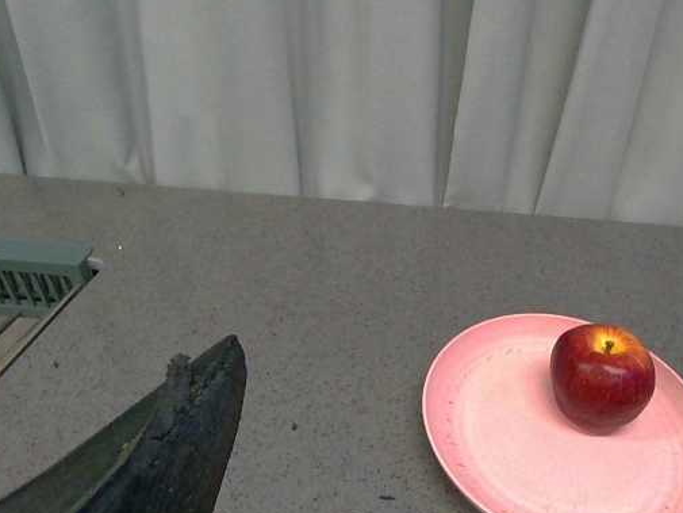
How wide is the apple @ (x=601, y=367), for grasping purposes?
about 7.6 centimetres
